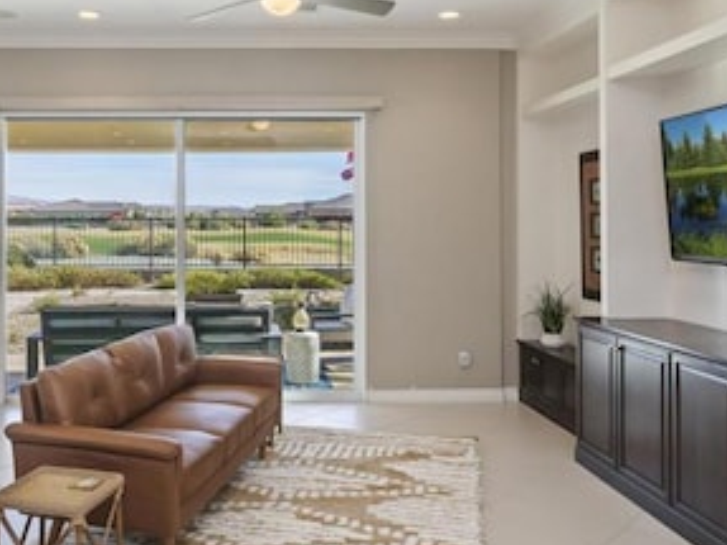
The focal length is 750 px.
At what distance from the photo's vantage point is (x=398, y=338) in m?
6.43

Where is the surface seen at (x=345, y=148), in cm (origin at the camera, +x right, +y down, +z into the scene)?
(-18, -108, 639)

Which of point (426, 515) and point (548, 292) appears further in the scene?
point (548, 292)

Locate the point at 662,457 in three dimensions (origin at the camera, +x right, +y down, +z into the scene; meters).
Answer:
(1.47, 0.91, 4.15)

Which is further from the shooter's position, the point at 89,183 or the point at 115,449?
the point at 89,183

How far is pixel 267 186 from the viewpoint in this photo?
635 centimetres

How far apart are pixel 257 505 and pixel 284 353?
8.19ft

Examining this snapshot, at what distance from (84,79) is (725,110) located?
15.1 feet

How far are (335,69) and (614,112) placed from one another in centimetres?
231

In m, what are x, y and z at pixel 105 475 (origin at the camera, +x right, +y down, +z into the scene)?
(-1.09, 0.85, 3.09)

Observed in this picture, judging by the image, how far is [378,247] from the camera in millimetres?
6342

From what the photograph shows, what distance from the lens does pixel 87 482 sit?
2.97 meters

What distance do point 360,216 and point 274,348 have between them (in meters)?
1.35

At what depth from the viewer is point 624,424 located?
4.53 m

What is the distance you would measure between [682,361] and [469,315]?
2.63m

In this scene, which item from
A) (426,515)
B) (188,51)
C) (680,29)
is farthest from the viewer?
(188,51)

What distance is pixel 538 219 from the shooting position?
21.4 ft

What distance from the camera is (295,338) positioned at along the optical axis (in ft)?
21.3

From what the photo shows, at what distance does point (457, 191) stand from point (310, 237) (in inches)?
50.8

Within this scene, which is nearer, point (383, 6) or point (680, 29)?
point (383, 6)

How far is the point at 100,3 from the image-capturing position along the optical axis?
5017 mm

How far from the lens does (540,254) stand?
655 cm

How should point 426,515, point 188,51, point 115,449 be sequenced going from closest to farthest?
point 115,449, point 426,515, point 188,51
